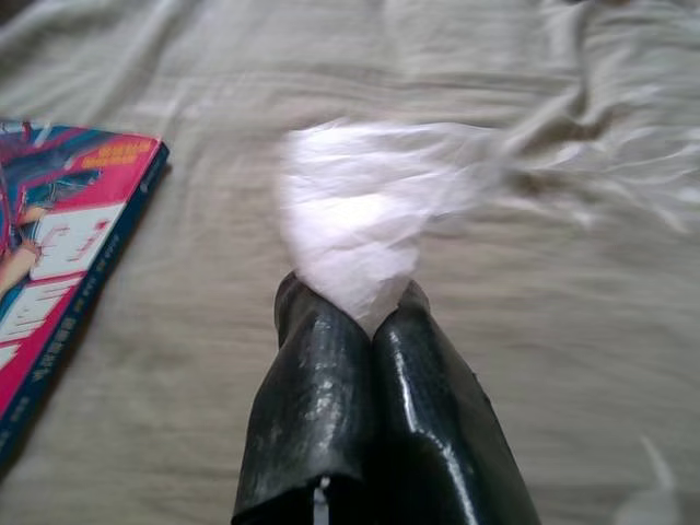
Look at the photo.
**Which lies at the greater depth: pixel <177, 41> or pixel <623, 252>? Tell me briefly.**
Probably pixel <177, 41>.

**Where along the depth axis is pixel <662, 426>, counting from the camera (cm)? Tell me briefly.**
20.0cm.

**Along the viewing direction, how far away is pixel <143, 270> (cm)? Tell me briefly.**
It's about 22.8cm away.

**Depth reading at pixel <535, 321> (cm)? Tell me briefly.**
It's 22.7cm away.

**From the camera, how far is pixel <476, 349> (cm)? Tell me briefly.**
I'd say 21.7cm.

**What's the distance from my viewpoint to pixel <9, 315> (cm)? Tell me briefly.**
Estimated at 20.1cm.

